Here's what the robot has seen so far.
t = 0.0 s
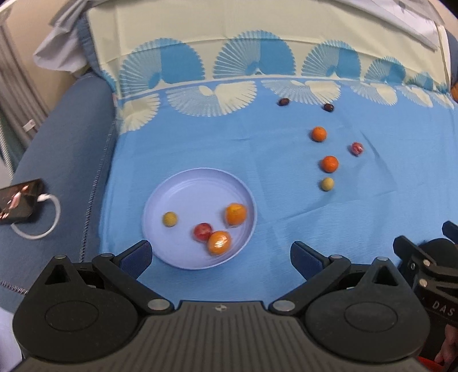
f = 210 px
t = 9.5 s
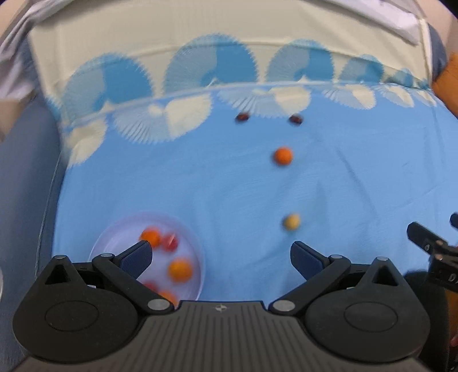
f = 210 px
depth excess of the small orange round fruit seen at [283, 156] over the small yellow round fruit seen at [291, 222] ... 7.6 centimetres
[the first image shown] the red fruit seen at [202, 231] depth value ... 33.5 centimetres
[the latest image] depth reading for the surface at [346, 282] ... 7.8 centimetres
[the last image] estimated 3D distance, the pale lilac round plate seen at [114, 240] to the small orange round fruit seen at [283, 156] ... 34.9 centimetres
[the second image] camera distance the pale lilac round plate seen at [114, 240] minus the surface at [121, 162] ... -12.2 centimetres
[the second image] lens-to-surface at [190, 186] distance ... 40.0 centimetres
